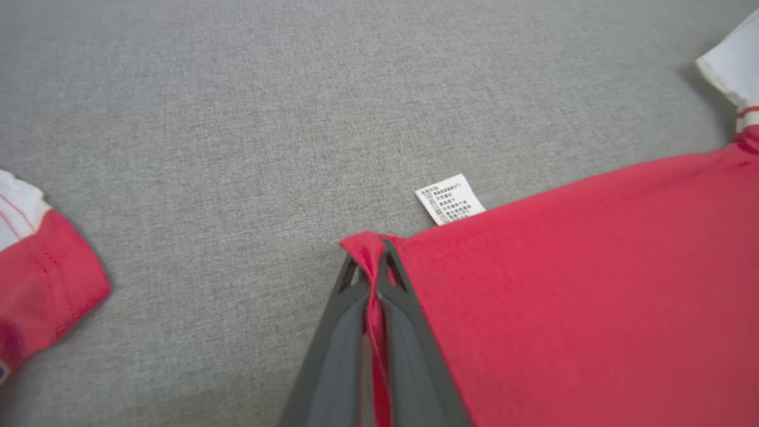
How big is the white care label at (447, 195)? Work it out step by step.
Actual span ≈ 2.0 cm
Edge pixels: (442, 180), (457, 219)
Apparent span = √((457 - 442)² + (219 - 180)²) = 42 px
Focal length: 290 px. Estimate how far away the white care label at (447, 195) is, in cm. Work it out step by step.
Depth = focal length · actual span / apparent span = 290 · 2.0 / 42 = 13.8 cm
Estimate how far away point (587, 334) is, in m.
0.12
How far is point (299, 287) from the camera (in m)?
0.11
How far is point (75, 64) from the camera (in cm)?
14.1
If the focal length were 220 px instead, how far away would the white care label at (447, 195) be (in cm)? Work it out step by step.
Depth = focal length · actual span / apparent span = 220 · 2.0 / 42 = 10.5 cm
